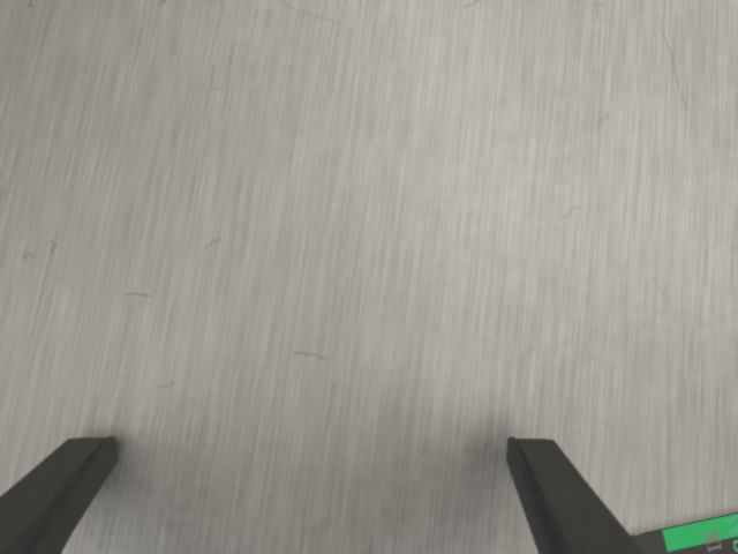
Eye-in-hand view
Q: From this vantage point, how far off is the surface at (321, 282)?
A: 0.127 meters or so.
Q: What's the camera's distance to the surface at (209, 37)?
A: I'd say 0.134 meters.
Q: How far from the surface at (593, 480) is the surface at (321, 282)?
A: It's about 0.066 meters.
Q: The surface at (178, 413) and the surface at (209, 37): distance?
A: My estimate is 0.077 meters.
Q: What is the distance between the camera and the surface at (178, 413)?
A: About 0.121 meters from the camera.
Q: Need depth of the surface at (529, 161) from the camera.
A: About 0.136 meters from the camera.
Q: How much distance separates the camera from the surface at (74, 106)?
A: Somewhere near 0.129 meters.
